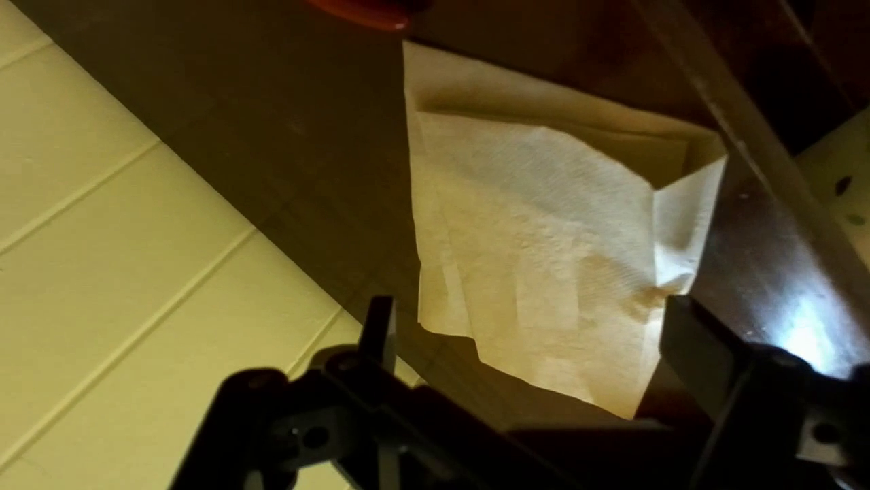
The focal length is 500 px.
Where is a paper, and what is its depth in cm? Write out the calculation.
Location: (563, 213)
Opposite edges: (412, 197), (691, 280)
Apparent size = sqrt((691 - 412)**2 + (280 - 197)**2) = 291 px
Real size ~ 11.0 cm
Depth = focal length * real size / apparent size = 500 * 11.0 / 291 = 18.9 cm
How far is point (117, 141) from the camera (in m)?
0.31
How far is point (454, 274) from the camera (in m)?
0.24
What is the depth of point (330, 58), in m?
0.19
